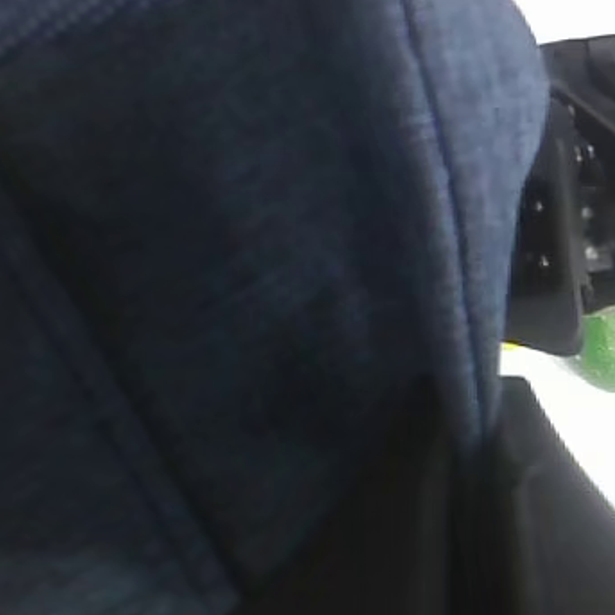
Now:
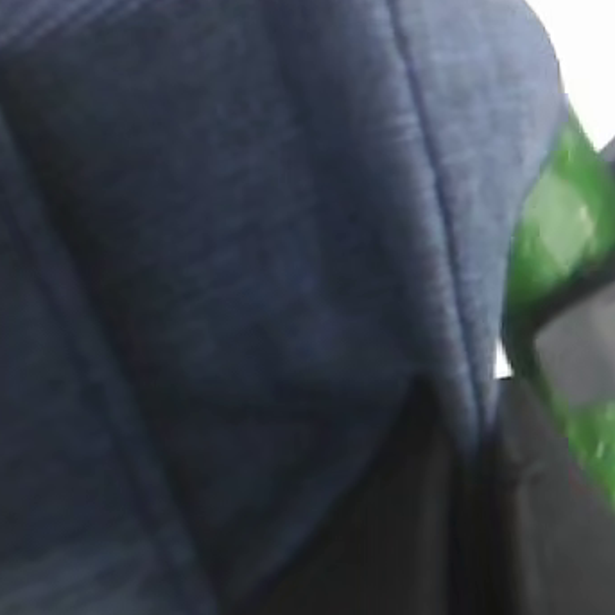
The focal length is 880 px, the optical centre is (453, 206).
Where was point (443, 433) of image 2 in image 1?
on the gripper
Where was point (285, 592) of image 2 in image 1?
on the gripper
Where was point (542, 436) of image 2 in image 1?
on the gripper
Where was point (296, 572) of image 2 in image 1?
on the gripper
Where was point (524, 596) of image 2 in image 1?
on the gripper
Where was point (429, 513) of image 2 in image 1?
on the gripper
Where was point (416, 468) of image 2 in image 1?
on the gripper
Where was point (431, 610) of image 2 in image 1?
on the gripper
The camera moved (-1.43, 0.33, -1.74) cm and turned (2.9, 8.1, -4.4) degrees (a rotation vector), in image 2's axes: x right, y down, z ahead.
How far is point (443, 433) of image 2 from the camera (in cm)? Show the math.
Same point in image 1: it moves with the camera, so can't triangulate
Depth by eye ≈ 9.9 cm
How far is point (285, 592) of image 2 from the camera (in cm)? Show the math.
Same point in image 1: it moves with the camera, so can't triangulate
Depth by eye ≈ 7.0 cm
